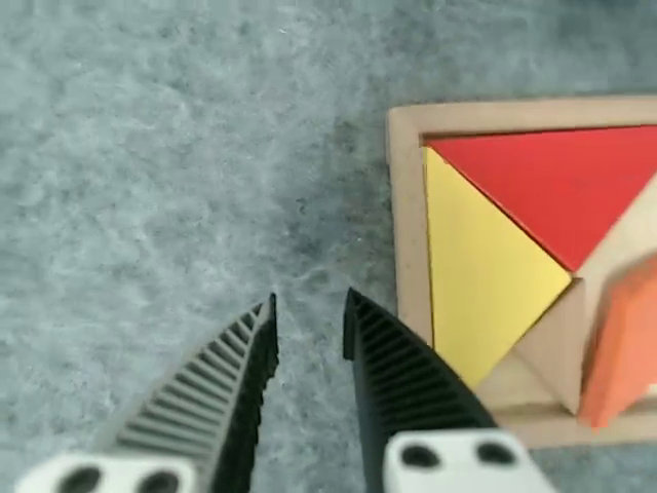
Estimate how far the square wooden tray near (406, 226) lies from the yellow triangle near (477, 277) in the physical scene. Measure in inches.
Approx. 1.2 inches.
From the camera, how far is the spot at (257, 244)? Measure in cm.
Approx. 16.8 centimetres.
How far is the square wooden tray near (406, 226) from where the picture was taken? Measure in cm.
Approx. 16.3 centimetres.
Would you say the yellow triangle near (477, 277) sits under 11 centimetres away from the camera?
No.
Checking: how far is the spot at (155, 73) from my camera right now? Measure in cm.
Approx. 16.7 centimetres.
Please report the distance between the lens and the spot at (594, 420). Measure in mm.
Approx. 165 millimetres.
